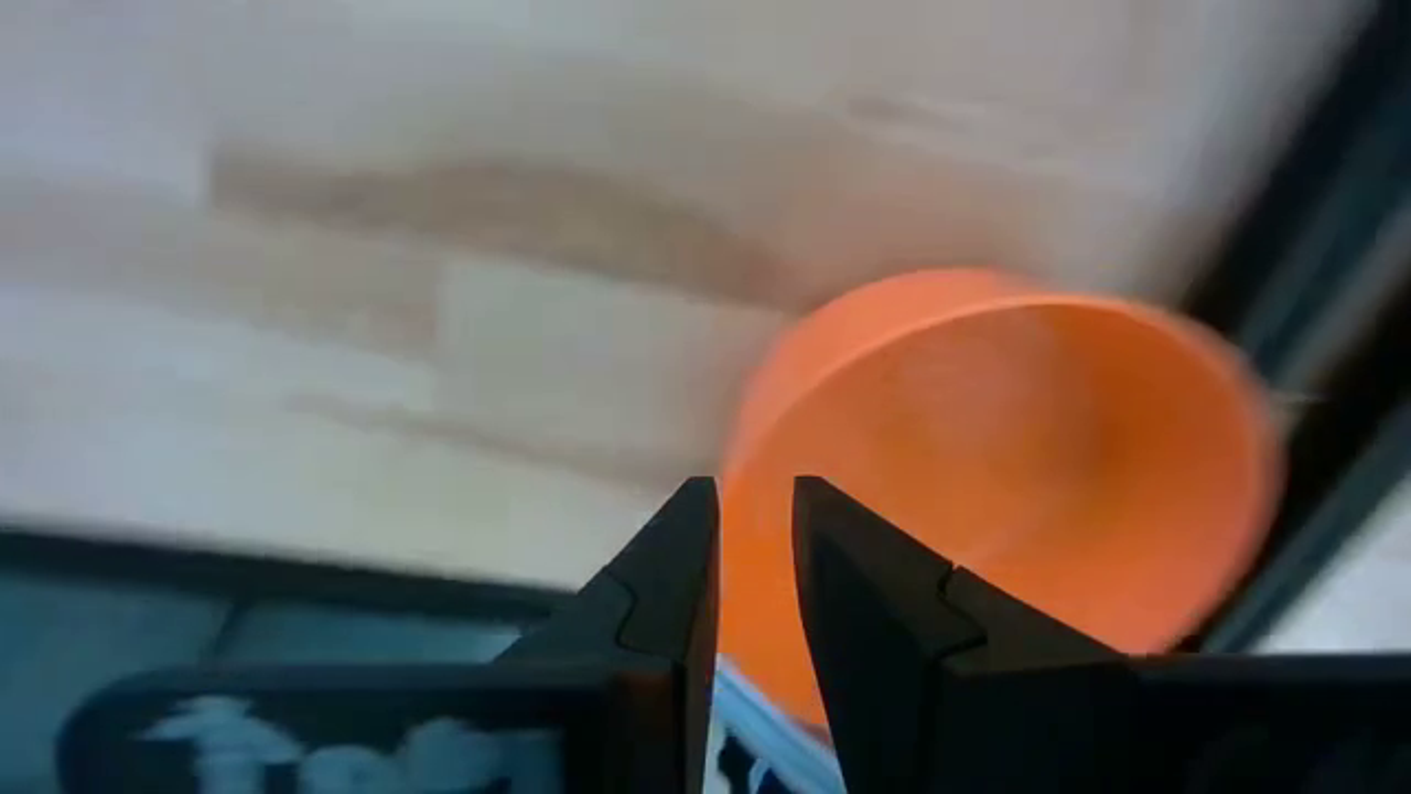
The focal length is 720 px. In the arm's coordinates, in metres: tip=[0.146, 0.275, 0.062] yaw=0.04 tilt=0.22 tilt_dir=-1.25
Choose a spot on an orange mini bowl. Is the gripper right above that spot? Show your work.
Orange mini bowl: at (929, 376)
Going straight down, the gripper lands at: (728, 309)
Gap right in the image ≈ 0.048 m
Gap up in the image ≈ -0.013 m
Image right, in the arm's axes = (cos(yaw), sin(yaw)) = (cos(0.04), sin(0.04)) = (0.999, 0.040)
Image up, in the arm's axes = (-sin(yaw), cos(yaw)) = (-0.040, 0.999)
Move = gap right × image right + gap up × image up = 0.048 × (0.999, 0.040) + (-0.013) × (-0.040, 0.999) = (0.048, -0.011) m
Goal = tip + move = (0.146, 0.275) + (0.048, -0.011) = (0.194, 0.264) m
Length of the move = √(0.048² + (-0.011)²) = 0.049 m
Lined up (within 0.02 m)? 0.049 ≥ 0.02, so no
